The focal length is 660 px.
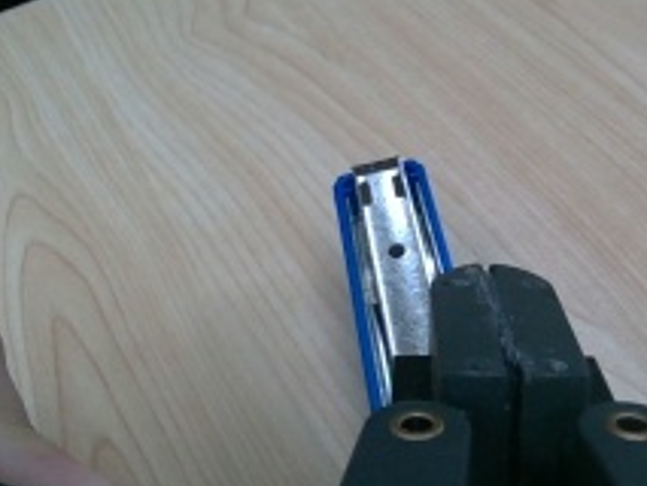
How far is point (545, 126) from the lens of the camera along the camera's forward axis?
22.8cm

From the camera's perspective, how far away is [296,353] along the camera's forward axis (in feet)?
0.63

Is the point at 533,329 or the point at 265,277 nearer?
the point at 533,329

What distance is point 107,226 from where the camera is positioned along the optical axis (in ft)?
0.81

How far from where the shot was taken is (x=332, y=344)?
190 millimetres

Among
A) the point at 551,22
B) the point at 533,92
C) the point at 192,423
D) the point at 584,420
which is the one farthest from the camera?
the point at 551,22

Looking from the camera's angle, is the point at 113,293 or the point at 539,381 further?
the point at 113,293

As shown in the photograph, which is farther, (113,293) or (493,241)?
(113,293)

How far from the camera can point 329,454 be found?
16.8 centimetres

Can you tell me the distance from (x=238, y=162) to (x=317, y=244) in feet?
0.18

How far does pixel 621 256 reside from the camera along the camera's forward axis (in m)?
0.18

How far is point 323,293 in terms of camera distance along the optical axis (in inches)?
7.99

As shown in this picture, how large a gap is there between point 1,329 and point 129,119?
0.10 meters

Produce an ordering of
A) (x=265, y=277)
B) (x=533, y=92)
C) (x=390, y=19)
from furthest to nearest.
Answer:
1. (x=390, y=19)
2. (x=533, y=92)
3. (x=265, y=277)

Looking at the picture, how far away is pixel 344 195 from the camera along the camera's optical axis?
0.593 feet

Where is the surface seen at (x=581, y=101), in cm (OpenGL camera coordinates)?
(9.4, 5.2, -23.2)

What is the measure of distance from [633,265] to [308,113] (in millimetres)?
137

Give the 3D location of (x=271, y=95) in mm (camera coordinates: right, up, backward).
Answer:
(-19, 59, -276)

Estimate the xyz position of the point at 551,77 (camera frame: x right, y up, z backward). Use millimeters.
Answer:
(87, 63, -245)

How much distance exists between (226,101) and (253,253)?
0.281ft

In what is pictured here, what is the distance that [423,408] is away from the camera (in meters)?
0.07

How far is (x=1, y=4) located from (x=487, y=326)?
40.6 centimetres
